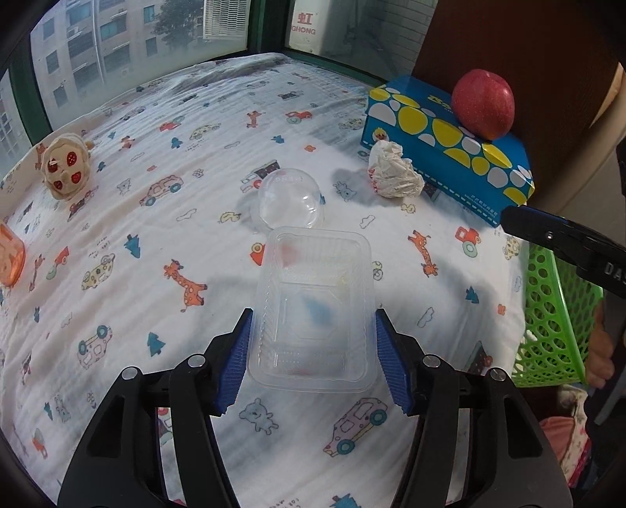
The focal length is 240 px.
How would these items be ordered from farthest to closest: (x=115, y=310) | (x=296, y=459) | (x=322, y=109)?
(x=322, y=109), (x=115, y=310), (x=296, y=459)

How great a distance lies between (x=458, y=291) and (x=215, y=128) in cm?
36.0

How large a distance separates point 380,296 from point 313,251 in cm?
8.2

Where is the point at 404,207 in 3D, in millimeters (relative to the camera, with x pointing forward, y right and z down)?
(248, 97, -50)

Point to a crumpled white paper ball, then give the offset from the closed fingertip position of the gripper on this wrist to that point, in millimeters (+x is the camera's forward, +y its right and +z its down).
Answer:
(393, 175), offset (82, 75, -108)

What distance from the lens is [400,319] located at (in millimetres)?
183

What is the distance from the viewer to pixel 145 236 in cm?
19.0

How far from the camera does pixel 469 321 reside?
18.4cm

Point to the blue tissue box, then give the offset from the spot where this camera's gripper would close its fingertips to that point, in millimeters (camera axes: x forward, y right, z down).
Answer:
(450, 145), offset (86, 149, -153)

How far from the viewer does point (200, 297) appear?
17.2cm

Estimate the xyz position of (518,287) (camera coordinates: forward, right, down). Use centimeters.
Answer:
(20.3, 23.6, 4.0)

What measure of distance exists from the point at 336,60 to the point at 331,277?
0.629 metres

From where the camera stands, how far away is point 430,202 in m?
0.258

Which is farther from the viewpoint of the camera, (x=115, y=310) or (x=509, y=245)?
(x=509, y=245)

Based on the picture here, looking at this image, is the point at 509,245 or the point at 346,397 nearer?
the point at 346,397

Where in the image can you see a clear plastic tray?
[313, 309]

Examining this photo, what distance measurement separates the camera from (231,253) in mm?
195

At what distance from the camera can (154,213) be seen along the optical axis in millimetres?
204

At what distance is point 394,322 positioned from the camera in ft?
0.595

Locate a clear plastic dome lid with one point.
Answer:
[290,198]

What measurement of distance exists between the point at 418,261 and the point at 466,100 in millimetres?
186
